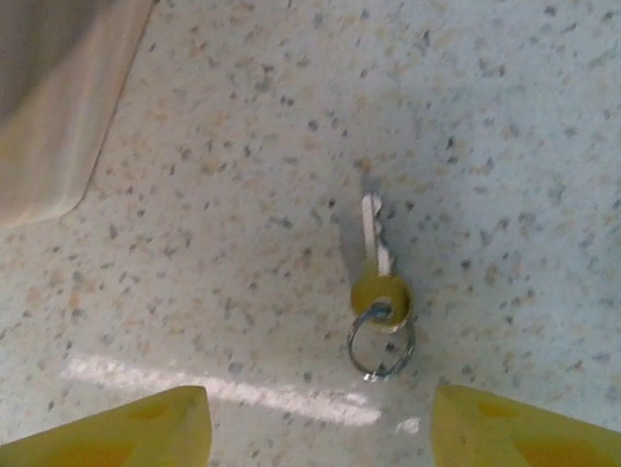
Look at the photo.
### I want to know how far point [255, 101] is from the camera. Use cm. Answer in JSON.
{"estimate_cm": 11.1}

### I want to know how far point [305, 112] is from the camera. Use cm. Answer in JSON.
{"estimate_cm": 11.0}

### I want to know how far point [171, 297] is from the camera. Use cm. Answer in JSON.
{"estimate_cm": 12.3}

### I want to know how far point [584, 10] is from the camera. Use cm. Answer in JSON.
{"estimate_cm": 9.7}

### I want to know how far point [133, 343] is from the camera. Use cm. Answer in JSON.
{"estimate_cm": 12.7}

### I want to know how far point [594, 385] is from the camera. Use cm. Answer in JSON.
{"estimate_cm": 11.0}

